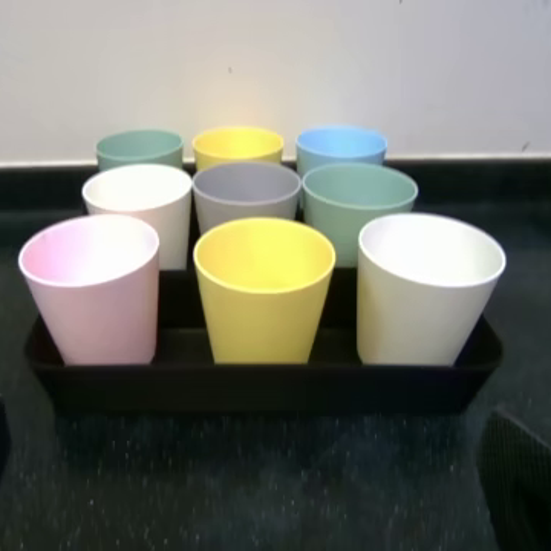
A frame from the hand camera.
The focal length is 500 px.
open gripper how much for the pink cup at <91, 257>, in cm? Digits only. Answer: 6.7
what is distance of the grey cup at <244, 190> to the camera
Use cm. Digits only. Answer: 37.3
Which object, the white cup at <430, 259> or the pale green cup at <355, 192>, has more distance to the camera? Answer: pale green cup
